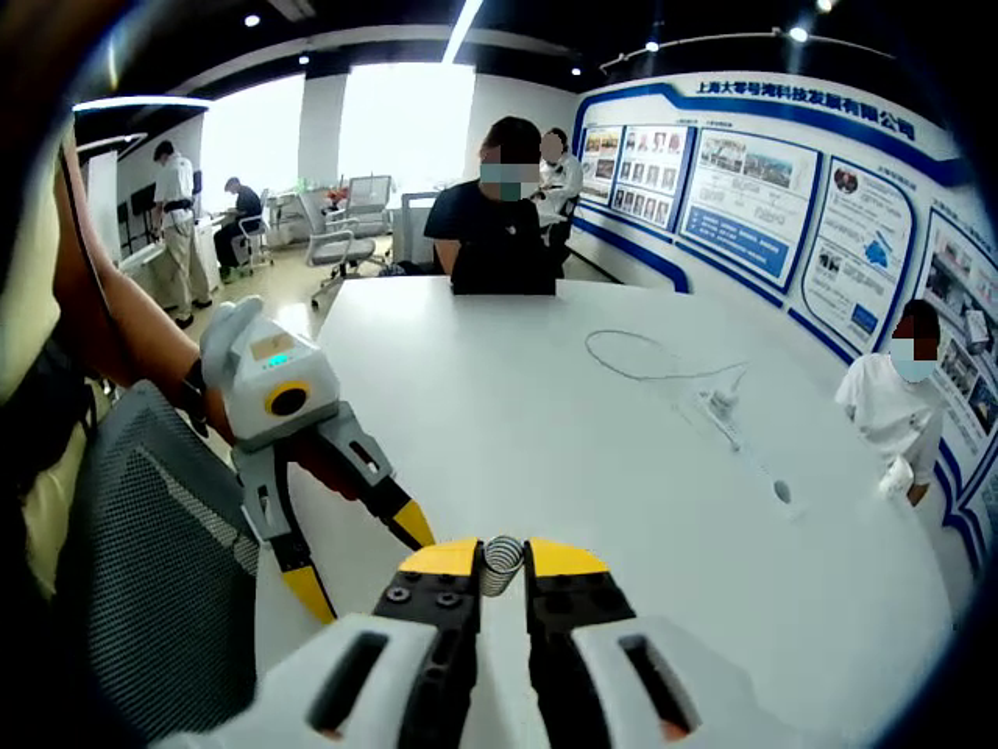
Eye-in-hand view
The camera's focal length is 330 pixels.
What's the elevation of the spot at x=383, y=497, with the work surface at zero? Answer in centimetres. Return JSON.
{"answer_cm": 7.0}
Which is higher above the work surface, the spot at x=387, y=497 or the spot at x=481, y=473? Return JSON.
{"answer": "spot at x=387, y=497"}
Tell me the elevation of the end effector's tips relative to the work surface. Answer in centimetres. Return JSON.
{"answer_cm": 13.0}
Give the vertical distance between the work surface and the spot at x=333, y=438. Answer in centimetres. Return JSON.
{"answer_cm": 9.4}
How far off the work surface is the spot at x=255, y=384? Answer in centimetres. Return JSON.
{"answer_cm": 16.0}
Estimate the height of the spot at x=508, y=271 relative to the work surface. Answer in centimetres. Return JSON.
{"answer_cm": 5.3}
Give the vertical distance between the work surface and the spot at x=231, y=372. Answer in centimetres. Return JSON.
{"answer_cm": 16.2}
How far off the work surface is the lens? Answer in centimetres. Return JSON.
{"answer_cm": 25.3}
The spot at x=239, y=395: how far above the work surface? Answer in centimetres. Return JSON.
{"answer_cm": 15.6}
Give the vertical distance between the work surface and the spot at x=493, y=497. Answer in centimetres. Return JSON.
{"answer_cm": 0.0}
